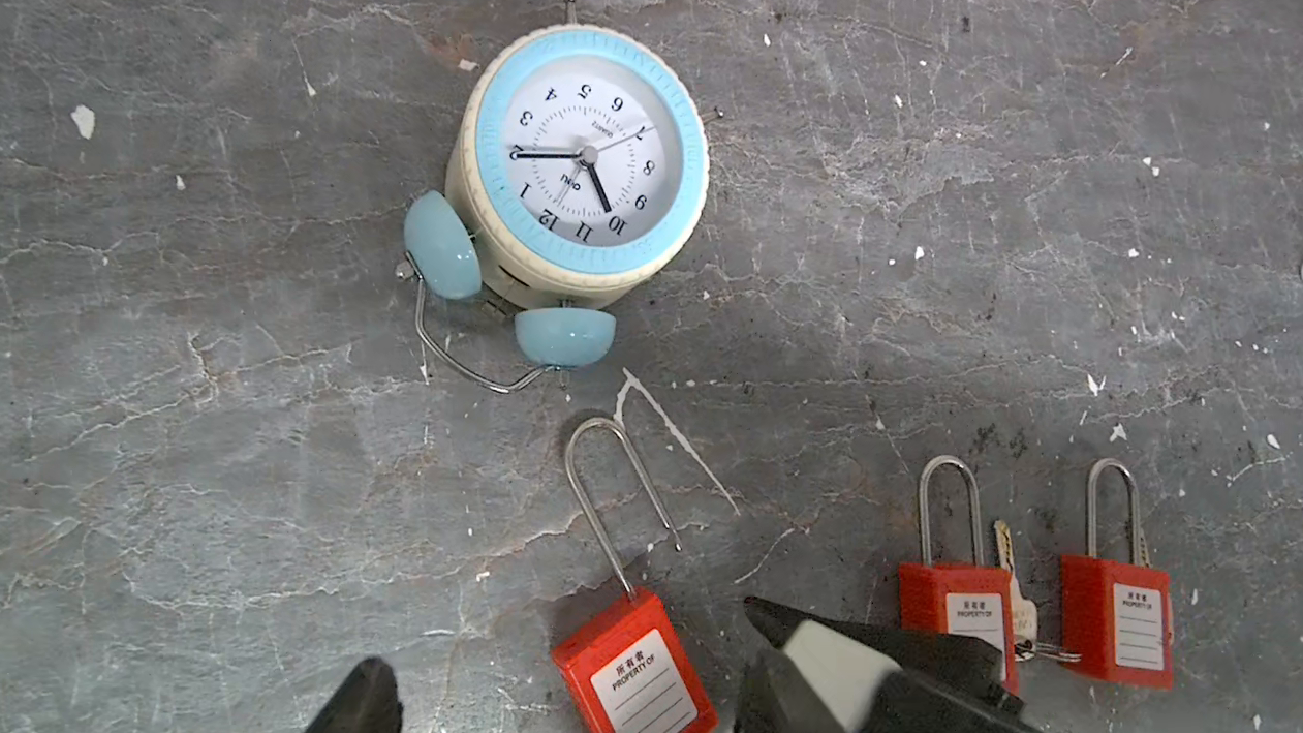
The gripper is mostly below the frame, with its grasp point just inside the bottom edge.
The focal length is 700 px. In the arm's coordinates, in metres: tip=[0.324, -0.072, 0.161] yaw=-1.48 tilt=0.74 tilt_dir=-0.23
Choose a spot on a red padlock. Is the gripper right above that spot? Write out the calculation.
Red padlock: at (636, 708)
Going straight down, the gripper lands at: (440, 576)
Offset right in the picture ≈ 0.063 m
Offset up in the picture ≈ -0.039 m
Picture right, in the arm's axes = (cos(yaw), sin(yaw)) = (cos(-1.48), sin(-1.48)) = (0.091, -0.996)
Picture up, in the arm's axes = (-sin(yaw), cos(yaw)) = (0.996, 0.091)
Move = offset right × picture right + offset up × picture up = 0.063 × (0.091, -0.996) + (-0.039) × (0.996, 0.091) = (-0.033, -0.066) m
Target = tip + move = (0.324, -0.072) + (-0.033, -0.066) = (0.291, -0.138) m
Length of the move = √((-0.033)² + (-0.066)²) = 0.074 m
Lined up (within 0.02 m)? 0.074 ≥ 0.02, so no
